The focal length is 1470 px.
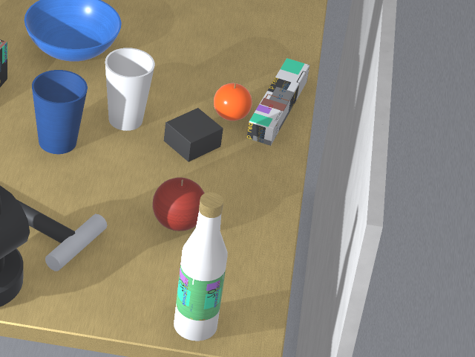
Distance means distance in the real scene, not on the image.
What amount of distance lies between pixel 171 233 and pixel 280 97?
1.126ft

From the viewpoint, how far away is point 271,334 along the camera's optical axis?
6.631 ft

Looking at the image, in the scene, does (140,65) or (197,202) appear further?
(140,65)

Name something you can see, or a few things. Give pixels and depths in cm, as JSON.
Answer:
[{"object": "bottle", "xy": [202, 274], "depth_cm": 191.3}]

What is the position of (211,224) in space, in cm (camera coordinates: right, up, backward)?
(-3.4, -5.8, -187.6)

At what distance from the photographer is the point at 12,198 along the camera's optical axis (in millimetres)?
1970

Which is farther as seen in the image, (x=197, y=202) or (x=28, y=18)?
(x=28, y=18)

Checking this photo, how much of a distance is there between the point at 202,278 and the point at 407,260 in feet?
5.44

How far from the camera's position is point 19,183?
7.208 feet

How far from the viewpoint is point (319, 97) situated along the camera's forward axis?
3.96m

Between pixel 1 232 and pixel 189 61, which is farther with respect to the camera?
pixel 189 61

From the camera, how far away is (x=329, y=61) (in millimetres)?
4087

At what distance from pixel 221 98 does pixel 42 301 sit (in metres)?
0.49

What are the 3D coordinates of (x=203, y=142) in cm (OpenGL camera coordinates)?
(-5.2, 5.6, -227.2)

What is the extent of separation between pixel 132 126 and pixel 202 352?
1.555ft

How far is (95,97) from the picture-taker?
2.37 meters

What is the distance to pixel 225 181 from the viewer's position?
2252 mm

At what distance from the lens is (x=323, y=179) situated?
3.28 metres
